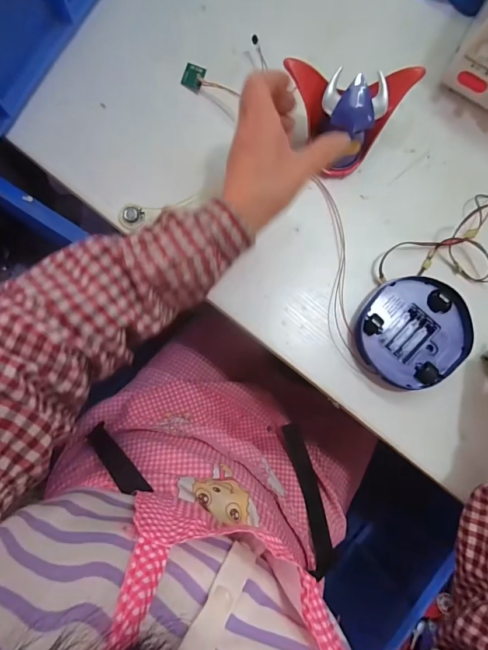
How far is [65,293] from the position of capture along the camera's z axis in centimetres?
25.5

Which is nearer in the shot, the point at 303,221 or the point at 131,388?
the point at 303,221

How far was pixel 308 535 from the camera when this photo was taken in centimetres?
49.0

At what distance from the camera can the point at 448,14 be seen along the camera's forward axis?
1.383 feet

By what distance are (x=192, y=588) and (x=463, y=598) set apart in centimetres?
27.9

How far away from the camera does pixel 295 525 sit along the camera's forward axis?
460mm

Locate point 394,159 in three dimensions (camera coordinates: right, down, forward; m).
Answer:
(0.168, -0.185, 0.407)

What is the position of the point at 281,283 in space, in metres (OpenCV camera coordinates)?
(0.040, -0.045, 0.390)

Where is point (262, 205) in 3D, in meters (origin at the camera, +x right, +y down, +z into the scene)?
(0.015, -0.093, 0.284)

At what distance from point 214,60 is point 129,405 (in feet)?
1.403

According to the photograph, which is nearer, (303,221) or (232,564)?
(232,564)

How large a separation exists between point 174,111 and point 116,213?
13.2cm

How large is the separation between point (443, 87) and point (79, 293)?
1.493 ft

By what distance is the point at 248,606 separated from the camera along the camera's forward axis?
0.243 m

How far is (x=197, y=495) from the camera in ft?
1.171

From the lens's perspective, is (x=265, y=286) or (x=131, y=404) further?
(x=131, y=404)

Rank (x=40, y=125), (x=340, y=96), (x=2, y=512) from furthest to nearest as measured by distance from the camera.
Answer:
(x=40, y=125) > (x=340, y=96) > (x=2, y=512)

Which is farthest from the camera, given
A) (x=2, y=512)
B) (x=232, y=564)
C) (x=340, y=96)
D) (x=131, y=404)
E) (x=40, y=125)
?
(x=131, y=404)

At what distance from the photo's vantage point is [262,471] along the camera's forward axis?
0.493 m

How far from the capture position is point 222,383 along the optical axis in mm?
542

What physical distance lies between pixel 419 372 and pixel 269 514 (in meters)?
0.222

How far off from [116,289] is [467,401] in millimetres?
369

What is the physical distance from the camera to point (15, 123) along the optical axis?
1.221 feet
